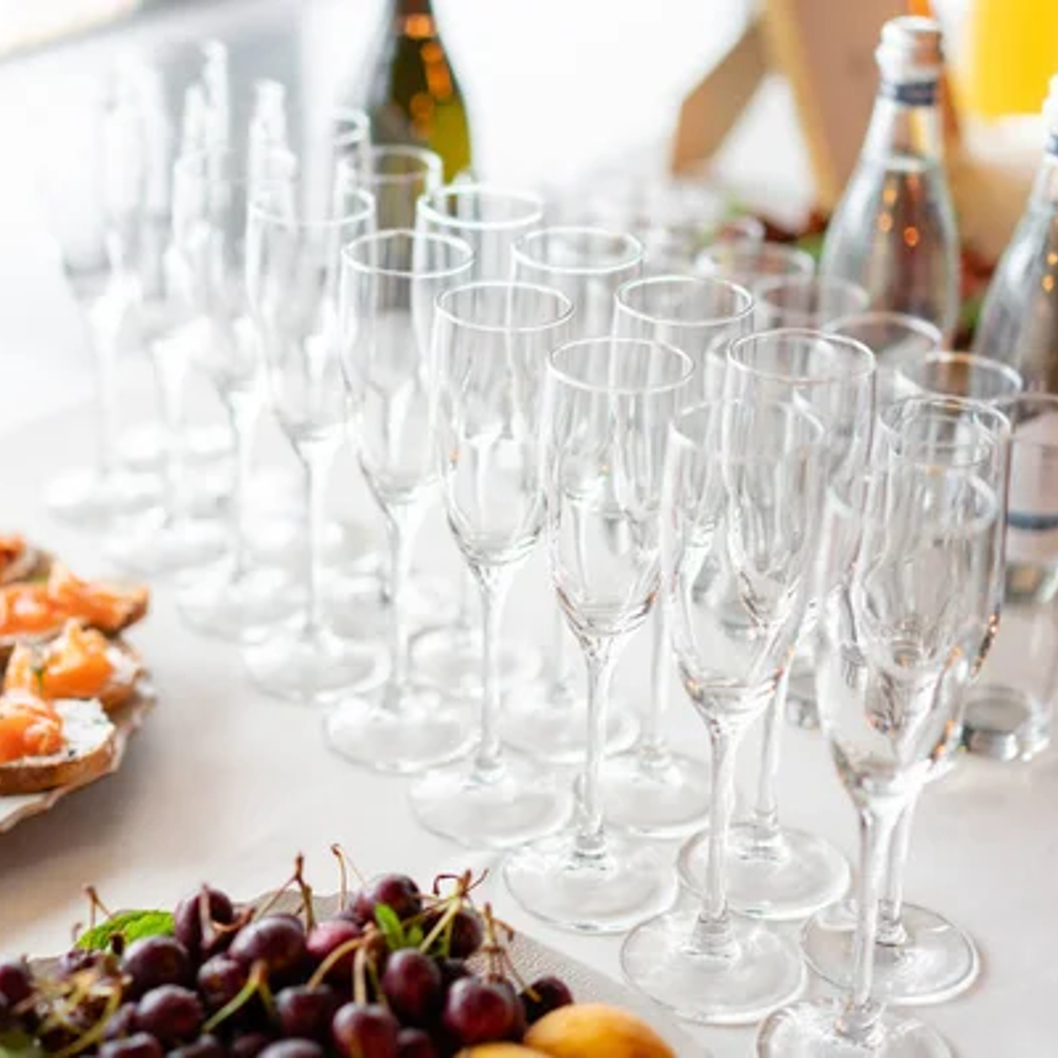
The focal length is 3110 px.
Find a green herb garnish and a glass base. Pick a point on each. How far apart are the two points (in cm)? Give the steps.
Green herb garnish: at (128, 929), depth ≈ 100.3 cm
Glass base: at (712, 969), depth ≈ 108.1 cm
Gap in the image plane ≈ 19.8 cm
Depth gap = 108.1 − 100.3 = 7.8 cm
Total distance = √(gap in the image plane² + depth gap²) = √(19.8² + 7.8²) = 21.3 cm
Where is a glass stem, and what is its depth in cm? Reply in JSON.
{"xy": [866, 924], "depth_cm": 102.3}
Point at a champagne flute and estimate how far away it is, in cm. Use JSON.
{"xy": [733, 670], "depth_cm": 102.6}
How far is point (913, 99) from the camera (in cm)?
137.2
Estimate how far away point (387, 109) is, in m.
1.65
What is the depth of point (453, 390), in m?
1.09
